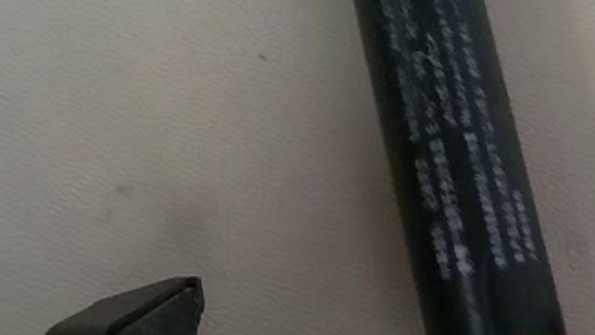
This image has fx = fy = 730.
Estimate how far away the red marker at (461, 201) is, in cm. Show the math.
Real size: about 1.7 cm
Opposite edges: (399, 215), (530, 187)
Size in the image = sqrt((530 - 399)^2 + (215 - 187)^2) = 134 px
Depth = focal length * real size / size in the image = 730 * 1.7 / 134 = 9.3 cm
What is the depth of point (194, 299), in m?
0.090
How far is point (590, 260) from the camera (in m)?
0.106
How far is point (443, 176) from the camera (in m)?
0.092
